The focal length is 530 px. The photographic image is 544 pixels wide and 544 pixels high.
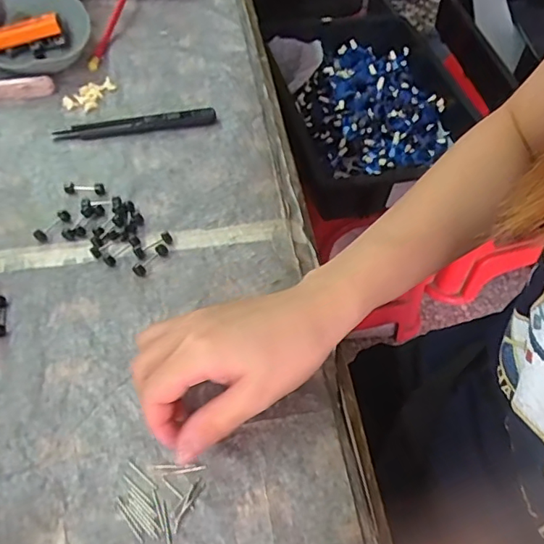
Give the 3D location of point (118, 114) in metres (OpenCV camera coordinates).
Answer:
(-0.136, -0.139, 0.493)

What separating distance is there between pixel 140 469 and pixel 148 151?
27.2 cm

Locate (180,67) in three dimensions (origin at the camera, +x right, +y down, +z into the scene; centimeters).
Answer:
(-8.9, -20.1, 54.6)

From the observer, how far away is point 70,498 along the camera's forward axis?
288 millimetres

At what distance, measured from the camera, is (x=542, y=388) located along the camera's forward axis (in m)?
0.24

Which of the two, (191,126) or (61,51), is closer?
(191,126)

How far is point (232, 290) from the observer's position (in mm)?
375

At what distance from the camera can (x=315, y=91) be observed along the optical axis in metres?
0.92

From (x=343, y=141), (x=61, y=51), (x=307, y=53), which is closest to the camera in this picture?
(x=61, y=51)

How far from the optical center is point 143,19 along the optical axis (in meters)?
0.60

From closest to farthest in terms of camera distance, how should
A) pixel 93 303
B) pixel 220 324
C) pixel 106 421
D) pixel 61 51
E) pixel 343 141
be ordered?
pixel 220 324 < pixel 106 421 < pixel 93 303 < pixel 61 51 < pixel 343 141

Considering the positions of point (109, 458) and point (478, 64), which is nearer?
point (109, 458)

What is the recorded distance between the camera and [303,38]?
0.98m

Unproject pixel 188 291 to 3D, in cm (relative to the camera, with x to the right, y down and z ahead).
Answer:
(-5.8, 1.4, 37.4)

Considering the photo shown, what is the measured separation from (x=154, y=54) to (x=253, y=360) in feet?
1.34

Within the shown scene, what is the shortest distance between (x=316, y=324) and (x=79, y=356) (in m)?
0.16

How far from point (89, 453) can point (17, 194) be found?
0.23 meters

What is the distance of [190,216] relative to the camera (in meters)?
0.42

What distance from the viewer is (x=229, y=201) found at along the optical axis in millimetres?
430

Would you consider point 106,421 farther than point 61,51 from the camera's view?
No

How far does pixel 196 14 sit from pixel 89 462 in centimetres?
49.1

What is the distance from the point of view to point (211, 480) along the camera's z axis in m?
0.29

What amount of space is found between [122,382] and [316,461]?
0.425ft
